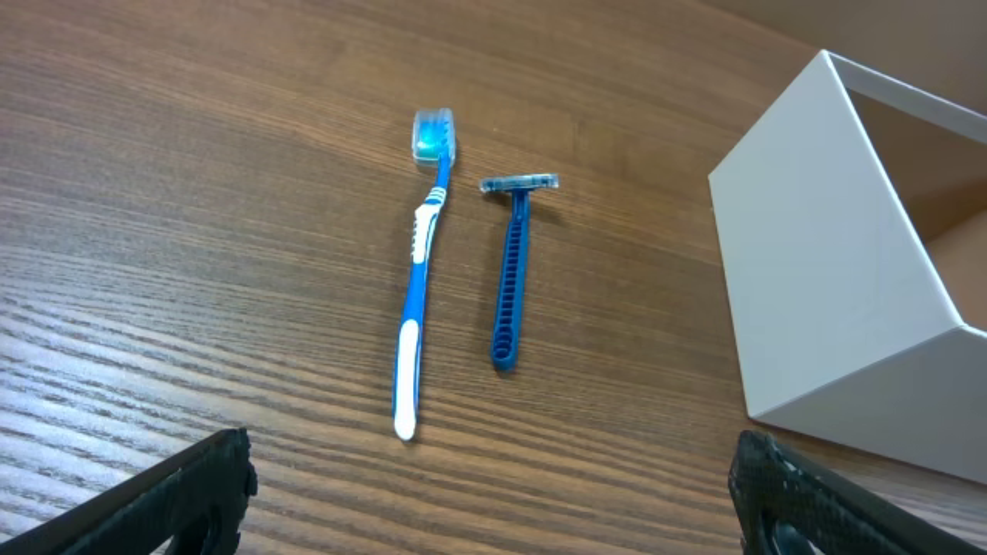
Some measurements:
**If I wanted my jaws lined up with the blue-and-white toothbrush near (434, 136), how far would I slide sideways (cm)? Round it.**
left by 3

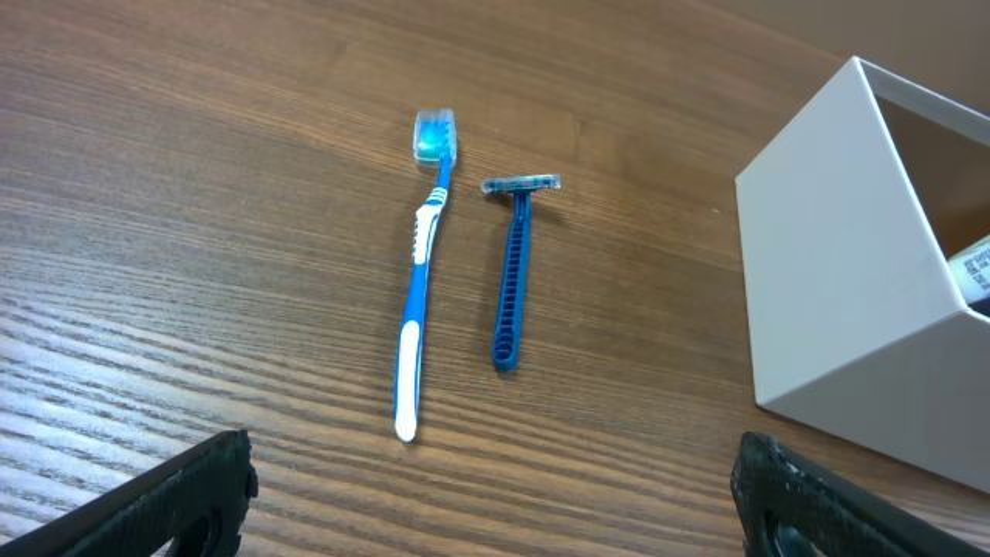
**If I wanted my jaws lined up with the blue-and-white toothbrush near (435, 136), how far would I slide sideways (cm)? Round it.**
left by 3

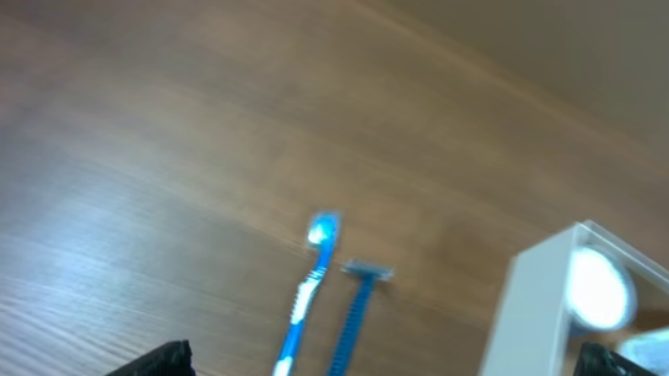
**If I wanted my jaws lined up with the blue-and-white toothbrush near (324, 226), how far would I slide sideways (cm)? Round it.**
left by 6

